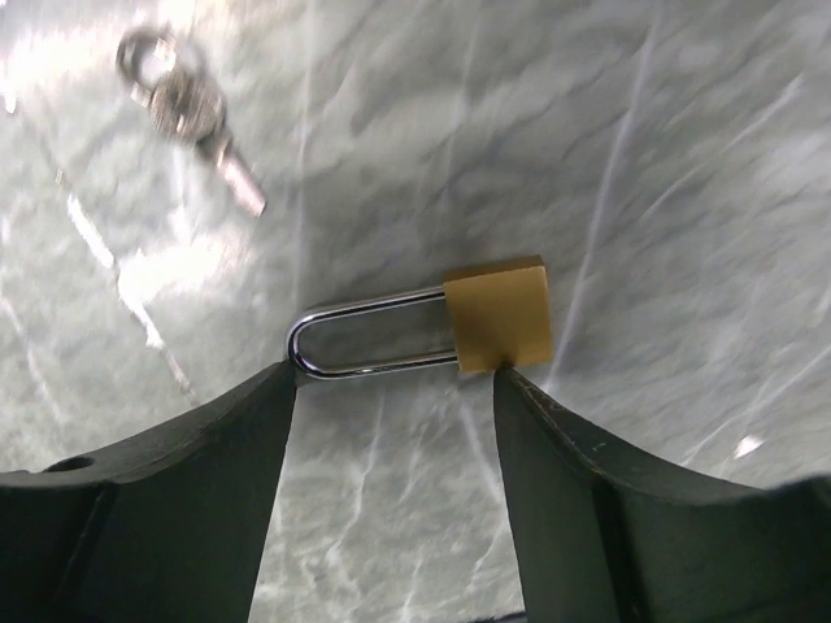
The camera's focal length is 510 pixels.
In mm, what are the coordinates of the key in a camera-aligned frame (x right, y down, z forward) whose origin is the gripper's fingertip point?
(-46, -65, -35)
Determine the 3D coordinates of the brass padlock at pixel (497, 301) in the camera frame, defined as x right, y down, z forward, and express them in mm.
(22, -3, 136)
